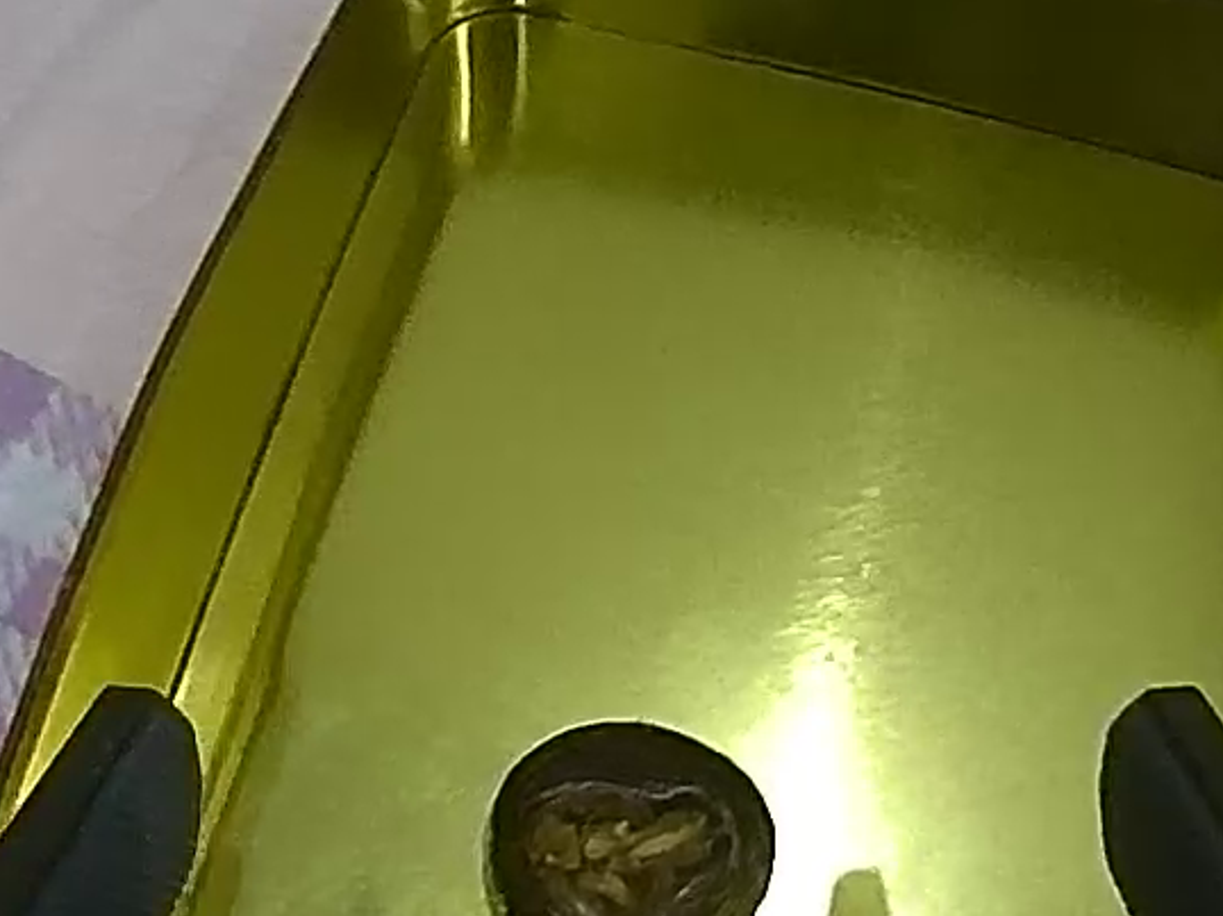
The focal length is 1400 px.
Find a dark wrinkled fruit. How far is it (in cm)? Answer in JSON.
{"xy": [630, 846], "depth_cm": 16.5}
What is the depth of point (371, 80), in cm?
21.1
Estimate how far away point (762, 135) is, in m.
0.245
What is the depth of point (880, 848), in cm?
18.6
